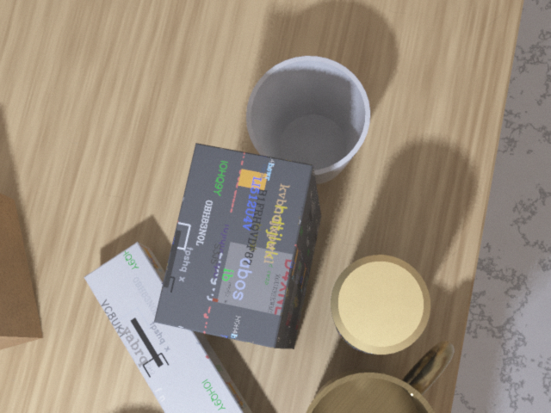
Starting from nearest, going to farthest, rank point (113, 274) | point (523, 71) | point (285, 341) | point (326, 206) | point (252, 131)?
point (285, 341), point (252, 131), point (113, 274), point (326, 206), point (523, 71)

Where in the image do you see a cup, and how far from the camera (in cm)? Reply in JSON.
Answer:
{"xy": [309, 114], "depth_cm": 57.4}

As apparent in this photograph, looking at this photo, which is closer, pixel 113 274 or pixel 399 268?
pixel 399 268

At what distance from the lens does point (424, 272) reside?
55.1cm

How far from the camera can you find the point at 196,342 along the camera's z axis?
0.52 metres

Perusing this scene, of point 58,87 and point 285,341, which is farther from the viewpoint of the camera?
point 58,87

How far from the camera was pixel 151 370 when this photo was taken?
51.7 centimetres

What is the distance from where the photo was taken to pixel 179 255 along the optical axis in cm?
40.4

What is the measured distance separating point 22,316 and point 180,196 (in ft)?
0.45

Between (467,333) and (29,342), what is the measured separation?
742 mm

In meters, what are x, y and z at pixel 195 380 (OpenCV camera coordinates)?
(-0.052, 0.113, 0.513)

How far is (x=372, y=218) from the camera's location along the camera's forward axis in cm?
56.1

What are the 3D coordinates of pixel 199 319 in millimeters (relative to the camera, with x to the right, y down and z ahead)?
(-38, 57, 397)

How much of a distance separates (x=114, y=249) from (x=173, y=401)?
0.404 feet

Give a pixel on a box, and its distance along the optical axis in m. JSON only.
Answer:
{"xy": [242, 248], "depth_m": 0.402}

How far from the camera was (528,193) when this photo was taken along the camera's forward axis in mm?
1174

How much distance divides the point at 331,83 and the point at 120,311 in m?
0.21

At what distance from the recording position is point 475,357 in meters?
1.14

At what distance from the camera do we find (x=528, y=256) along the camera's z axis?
1157mm
